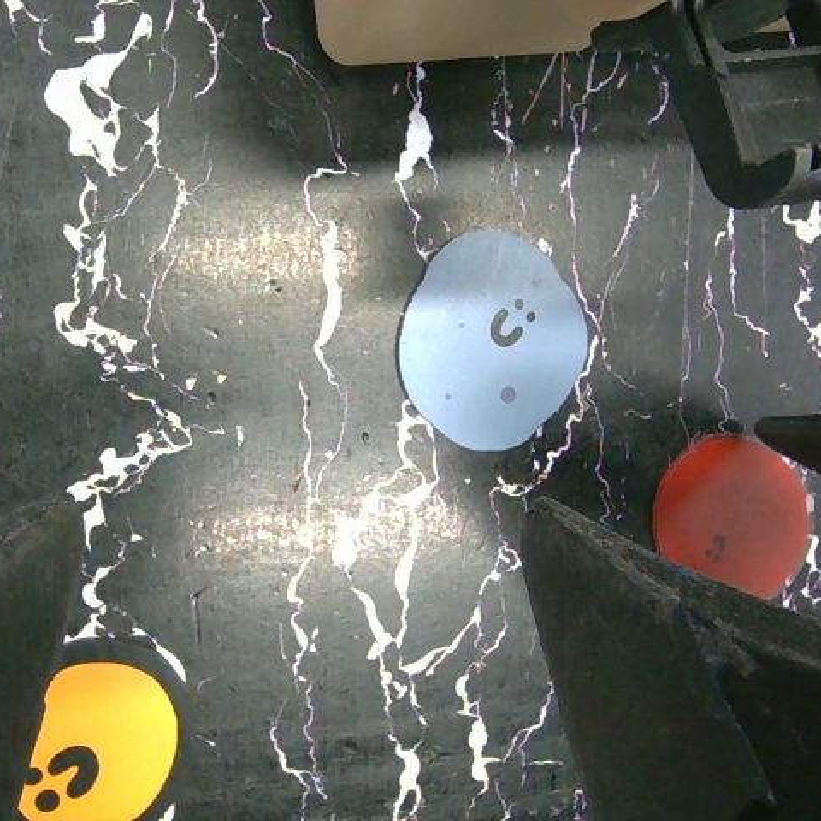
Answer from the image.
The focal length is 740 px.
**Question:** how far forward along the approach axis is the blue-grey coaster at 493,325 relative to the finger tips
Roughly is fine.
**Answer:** About 14 cm.

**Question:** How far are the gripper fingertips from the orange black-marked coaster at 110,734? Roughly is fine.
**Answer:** I'd put it at 20 cm.

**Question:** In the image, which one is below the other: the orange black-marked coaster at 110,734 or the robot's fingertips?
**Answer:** In the image, the orange black-marked coaster at 110,734 is below the robot's fingertips.

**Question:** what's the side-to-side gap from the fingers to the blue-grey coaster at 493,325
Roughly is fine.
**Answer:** 8 cm to the right or so.

